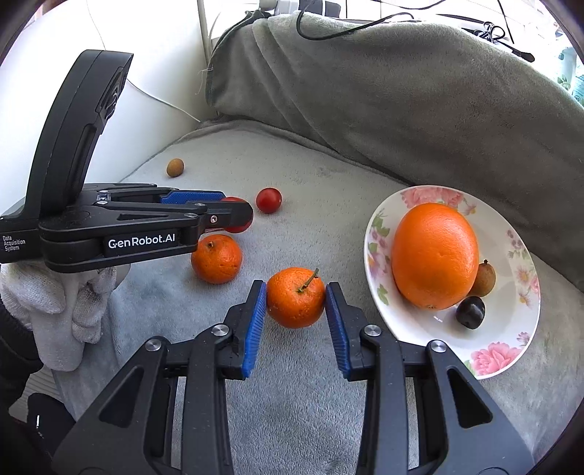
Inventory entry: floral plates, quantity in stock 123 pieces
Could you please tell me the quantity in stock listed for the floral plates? The listed quantity in stock is 123 pieces.
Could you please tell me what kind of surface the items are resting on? A grey cloth
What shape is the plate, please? Round
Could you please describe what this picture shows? A black hand-held gripper is closing around an orange fruit on a grey cloth, with other small fruits nearby, a floral plate holding more items on the right, and another black gripper on the left.
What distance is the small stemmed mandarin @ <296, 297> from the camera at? 114 mm
